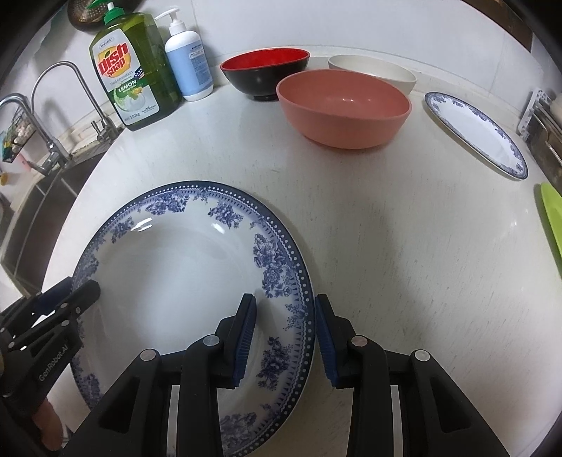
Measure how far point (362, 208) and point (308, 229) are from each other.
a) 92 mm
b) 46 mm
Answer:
b
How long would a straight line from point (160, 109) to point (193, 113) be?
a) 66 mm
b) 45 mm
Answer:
a
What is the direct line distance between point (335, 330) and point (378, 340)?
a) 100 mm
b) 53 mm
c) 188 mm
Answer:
b
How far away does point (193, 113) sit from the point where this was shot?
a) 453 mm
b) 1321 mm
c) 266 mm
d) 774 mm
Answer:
c
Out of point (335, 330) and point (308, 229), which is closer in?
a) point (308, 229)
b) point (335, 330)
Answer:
b
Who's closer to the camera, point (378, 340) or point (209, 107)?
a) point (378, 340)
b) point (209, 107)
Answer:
a
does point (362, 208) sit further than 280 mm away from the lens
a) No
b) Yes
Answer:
a
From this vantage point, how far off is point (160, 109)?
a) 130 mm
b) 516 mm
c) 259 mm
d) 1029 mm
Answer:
c
